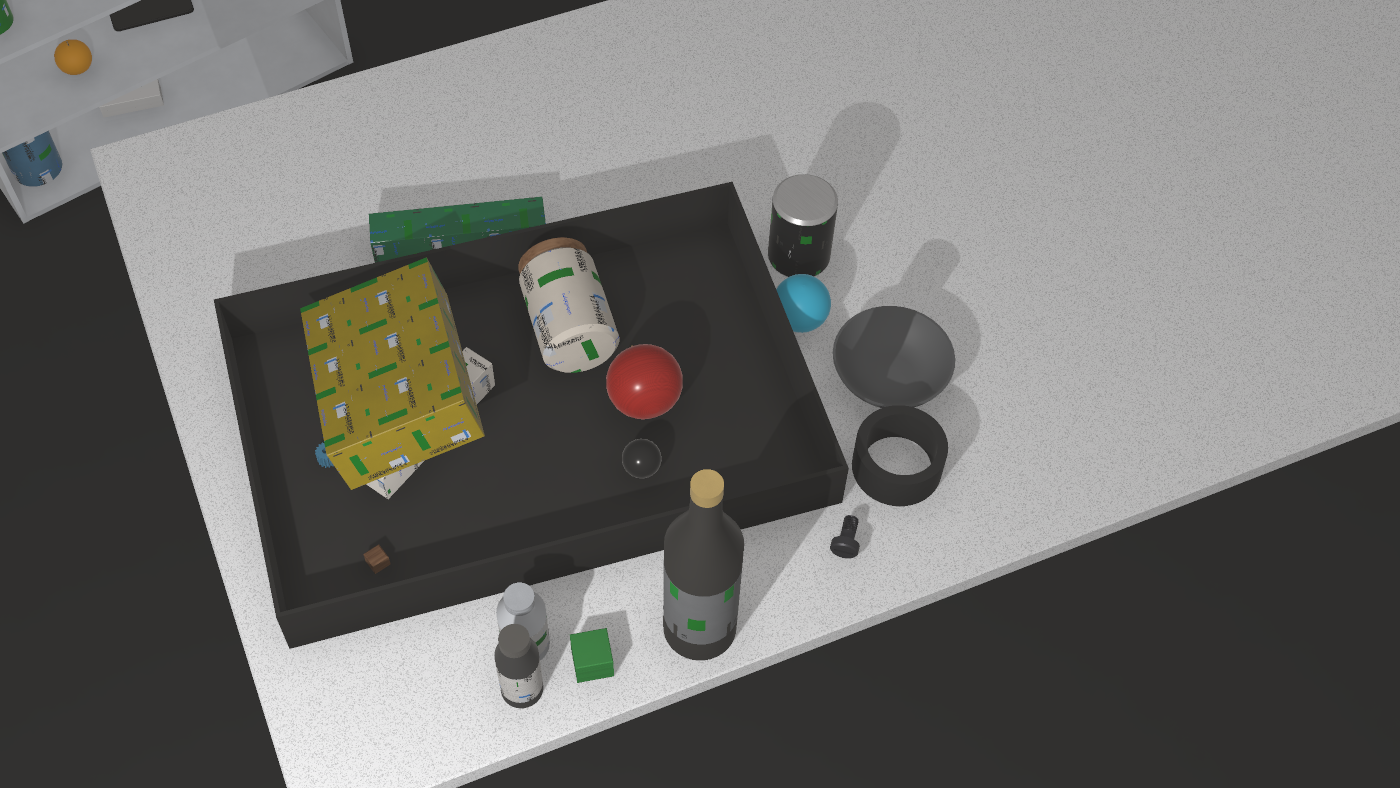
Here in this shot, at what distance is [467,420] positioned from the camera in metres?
1.79

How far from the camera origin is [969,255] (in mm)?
2075

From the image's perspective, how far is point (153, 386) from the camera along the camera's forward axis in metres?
2.95

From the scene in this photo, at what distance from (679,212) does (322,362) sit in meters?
0.46

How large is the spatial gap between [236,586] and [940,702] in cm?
123.5

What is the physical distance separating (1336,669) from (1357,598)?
0.443ft

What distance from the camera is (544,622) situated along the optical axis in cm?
173.4

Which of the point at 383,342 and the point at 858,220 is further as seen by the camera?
the point at 858,220

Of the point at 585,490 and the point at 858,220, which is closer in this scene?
the point at 585,490

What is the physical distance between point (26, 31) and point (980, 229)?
1.68m

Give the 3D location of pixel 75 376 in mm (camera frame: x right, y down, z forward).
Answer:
(-1055, -30, 2956)

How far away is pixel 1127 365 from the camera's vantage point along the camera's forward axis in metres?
2.00

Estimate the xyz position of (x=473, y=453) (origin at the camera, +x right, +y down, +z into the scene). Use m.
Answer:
(-0.248, 0.065, 1.912)

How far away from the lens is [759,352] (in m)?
1.99

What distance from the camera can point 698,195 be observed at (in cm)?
202.6

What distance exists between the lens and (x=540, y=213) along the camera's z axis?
2.04 m

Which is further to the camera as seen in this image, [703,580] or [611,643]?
[611,643]

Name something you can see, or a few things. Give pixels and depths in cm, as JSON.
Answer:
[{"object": "box", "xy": [449, 225], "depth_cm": 203.0}, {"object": "ball", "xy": [804, 302], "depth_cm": 195.8}]
